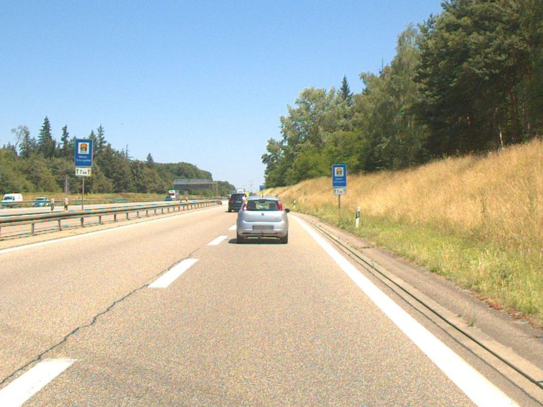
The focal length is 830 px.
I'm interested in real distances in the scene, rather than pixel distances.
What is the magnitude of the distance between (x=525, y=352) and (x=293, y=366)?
2.37 meters

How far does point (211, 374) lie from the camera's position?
7254 millimetres

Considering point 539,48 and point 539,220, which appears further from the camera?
point 539,48

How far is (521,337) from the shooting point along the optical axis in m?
9.02

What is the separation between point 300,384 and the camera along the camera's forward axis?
6849mm

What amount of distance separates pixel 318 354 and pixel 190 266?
31.9ft

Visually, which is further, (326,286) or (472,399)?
(326,286)

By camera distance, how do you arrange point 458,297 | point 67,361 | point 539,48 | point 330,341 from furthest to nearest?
1. point 539,48
2. point 458,297
3. point 330,341
4. point 67,361

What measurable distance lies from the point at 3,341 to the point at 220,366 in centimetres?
268

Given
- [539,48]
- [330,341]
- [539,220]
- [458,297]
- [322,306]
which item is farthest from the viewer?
[539,48]

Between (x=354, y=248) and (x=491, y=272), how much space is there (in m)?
9.99

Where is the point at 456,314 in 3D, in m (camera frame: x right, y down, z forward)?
(2.40, 1.37, 10.83)

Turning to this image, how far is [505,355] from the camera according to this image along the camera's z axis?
815cm

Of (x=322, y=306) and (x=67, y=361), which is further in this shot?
(x=322, y=306)

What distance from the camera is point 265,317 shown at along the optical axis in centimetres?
1050

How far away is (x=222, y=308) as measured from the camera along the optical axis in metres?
11.4

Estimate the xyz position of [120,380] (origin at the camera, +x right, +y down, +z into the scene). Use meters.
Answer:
(-1.25, 1.40, 6.92)

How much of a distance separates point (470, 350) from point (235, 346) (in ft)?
7.78

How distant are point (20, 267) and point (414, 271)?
8.24 metres

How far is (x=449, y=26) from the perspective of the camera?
200 feet

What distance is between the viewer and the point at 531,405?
6.19m

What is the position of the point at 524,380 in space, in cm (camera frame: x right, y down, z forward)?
(213, 142, 702)

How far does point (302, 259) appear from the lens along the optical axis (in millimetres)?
19720
